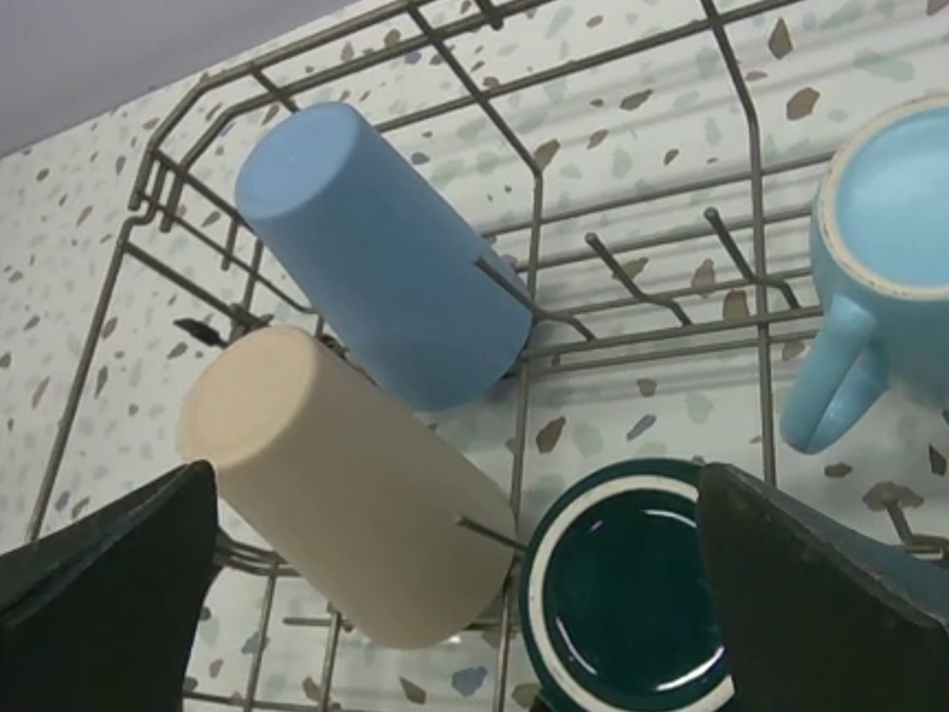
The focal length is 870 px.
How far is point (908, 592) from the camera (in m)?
0.088
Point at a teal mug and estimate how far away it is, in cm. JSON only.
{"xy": [629, 658], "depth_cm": 24.0}
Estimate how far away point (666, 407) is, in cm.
39.8
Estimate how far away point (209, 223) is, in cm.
64.0
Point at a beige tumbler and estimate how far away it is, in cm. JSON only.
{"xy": [354, 493], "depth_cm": 29.8}
